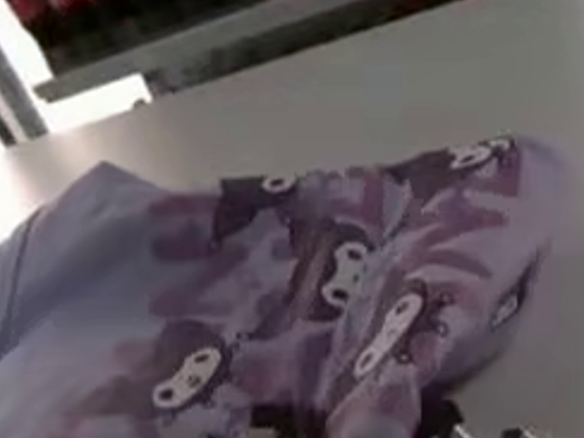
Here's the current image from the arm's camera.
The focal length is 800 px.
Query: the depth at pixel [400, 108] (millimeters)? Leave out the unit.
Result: 444
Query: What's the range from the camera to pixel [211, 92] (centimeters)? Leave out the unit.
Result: 61.9
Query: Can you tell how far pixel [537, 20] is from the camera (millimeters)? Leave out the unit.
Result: 465
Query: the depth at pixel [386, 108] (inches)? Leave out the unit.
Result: 17.8
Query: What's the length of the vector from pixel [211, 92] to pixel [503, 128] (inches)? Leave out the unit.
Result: 11.8
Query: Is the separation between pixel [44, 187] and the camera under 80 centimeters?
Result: Yes.
